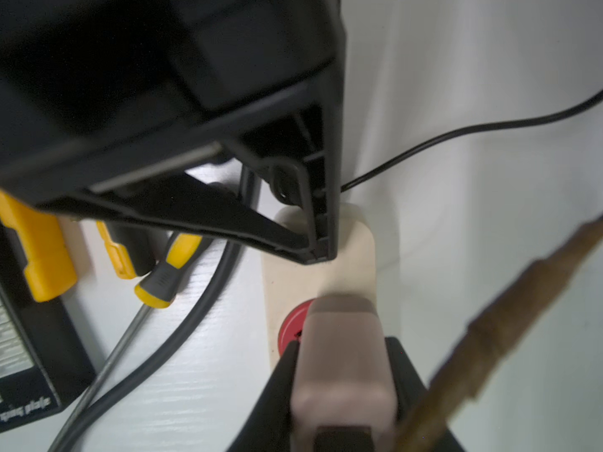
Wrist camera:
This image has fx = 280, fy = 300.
1. from the fingertips, is the brown-sleeved lead under 0.9in away
no
